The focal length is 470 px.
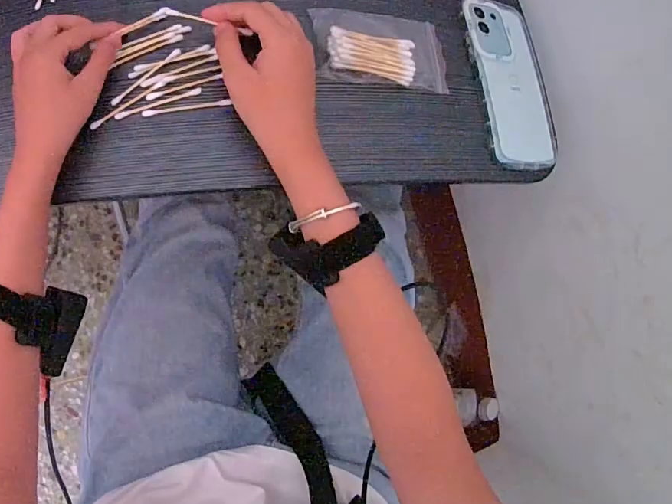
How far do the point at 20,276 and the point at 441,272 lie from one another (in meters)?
0.741

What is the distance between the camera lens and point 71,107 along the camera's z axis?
0.278 m

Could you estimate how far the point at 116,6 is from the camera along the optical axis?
0.325 meters

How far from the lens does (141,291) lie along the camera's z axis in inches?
19.42

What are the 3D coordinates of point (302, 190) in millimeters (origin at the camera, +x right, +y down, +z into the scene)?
(-22, -42, 319)

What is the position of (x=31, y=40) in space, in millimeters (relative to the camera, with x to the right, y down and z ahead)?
(-217, -165, 271)

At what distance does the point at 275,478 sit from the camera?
380 millimetres

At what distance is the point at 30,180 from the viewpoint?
26.3 centimetres

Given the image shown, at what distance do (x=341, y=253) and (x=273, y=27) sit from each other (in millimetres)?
165

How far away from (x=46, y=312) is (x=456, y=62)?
40.1 centimetres

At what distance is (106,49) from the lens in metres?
0.296

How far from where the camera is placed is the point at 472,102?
15.69 inches

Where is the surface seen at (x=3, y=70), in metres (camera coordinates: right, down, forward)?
(-0.262, -0.157, 0.294)

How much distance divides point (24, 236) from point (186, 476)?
0.249m

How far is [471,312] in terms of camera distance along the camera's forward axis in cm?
83.0

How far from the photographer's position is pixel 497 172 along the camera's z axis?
1.332 feet
